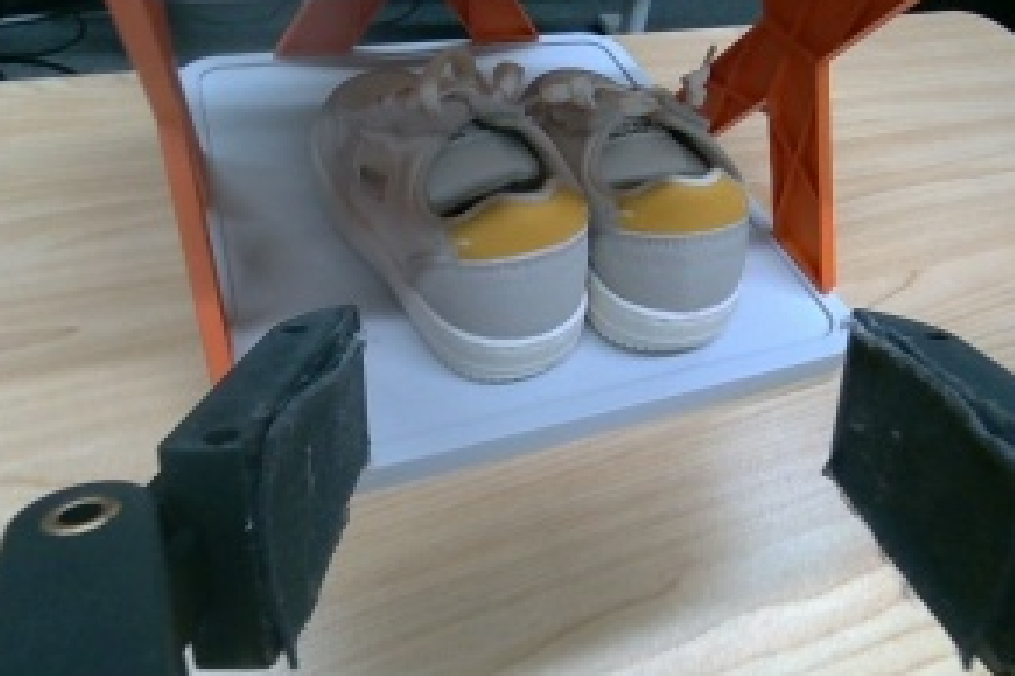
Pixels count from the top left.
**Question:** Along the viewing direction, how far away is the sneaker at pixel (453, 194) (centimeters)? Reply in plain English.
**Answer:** Measured from the camera, the sneaker at pixel (453, 194) is 24 centimeters away.

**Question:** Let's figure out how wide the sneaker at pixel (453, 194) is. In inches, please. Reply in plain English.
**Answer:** The span of the sneaker at pixel (453, 194) from edge to edge is 3 inches.

